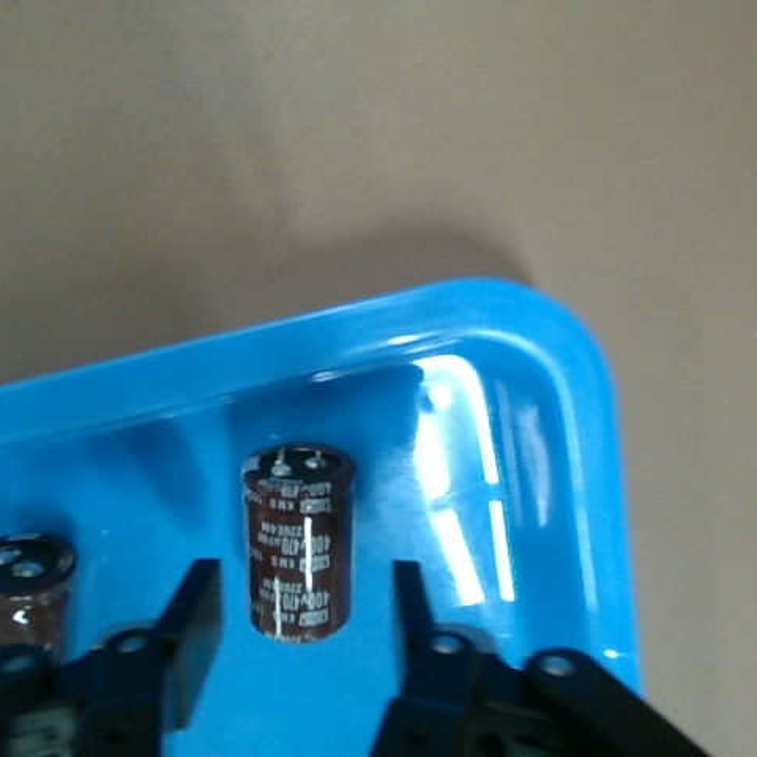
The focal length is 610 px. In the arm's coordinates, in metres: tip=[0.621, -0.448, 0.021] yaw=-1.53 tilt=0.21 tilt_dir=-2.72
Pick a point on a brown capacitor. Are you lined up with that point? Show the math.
Brown capacitor: pixel (298, 540)
Spot straight below the gripper: (304, 616)
Gap right in the image ≈ -0.001 m
Gap up in the image ≈ 0.030 m
Image right, in the arm's axes = (cos(yaw), sin(yaw)) = (cos(-1.53), sin(-1.53)) = (0.041, -0.999)
Image up, in the arm's axes = (-sin(yaw), cos(yaw)) = (0.999, 0.041)
Move = gap right · image right + gap up · image up = -0.001 · (0.041, -0.999) + 0.030 · (0.999, 0.041) = (0.030, 0.002) m
Goal = tip + move = (0.621, -0.448) + (0.030, 0.002) = (0.651, -0.446) m
Distance to move = √(0.030² + 0.002²) = 0.030 m
Lined up (within 0.02 m)? 0.030 ≥ 0.02, so no
